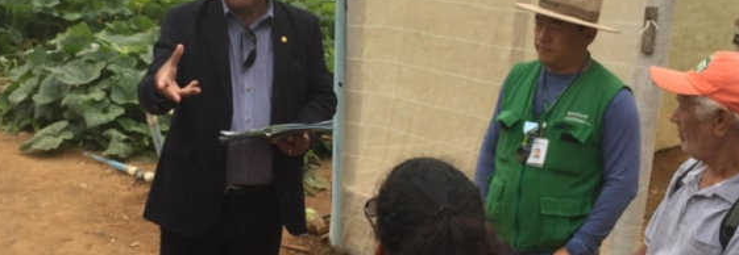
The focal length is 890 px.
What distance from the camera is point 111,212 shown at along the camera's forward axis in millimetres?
6152

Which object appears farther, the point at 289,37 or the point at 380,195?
the point at 289,37

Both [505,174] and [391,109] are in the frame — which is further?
[391,109]

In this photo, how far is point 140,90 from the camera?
127 inches

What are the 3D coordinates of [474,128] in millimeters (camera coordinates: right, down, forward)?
(540, 3, 4585)

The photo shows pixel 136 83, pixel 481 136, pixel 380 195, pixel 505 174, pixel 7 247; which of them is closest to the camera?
pixel 380 195

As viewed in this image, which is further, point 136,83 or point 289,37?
point 136,83

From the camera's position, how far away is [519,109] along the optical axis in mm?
3065

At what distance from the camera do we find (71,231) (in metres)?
5.79

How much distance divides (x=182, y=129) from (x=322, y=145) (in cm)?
423

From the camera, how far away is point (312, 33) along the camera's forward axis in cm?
344

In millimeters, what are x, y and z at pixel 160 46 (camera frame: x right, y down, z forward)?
(-770, -298, 3256)

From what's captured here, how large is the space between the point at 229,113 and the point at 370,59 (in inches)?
75.0

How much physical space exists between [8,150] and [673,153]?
5.62m

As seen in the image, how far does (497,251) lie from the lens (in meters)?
2.02

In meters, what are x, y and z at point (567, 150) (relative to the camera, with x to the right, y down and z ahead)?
(0.65, 0.08, 2.96)

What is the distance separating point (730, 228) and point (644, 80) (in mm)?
1558

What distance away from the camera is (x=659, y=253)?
2632mm

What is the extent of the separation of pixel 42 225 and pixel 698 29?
5.17 m

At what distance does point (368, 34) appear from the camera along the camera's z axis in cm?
499

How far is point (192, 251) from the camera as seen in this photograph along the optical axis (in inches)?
132

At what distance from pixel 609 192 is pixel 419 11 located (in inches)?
79.6

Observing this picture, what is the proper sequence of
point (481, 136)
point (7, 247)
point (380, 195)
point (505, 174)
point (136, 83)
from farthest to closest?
point (136, 83), point (7, 247), point (481, 136), point (505, 174), point (380, 195)
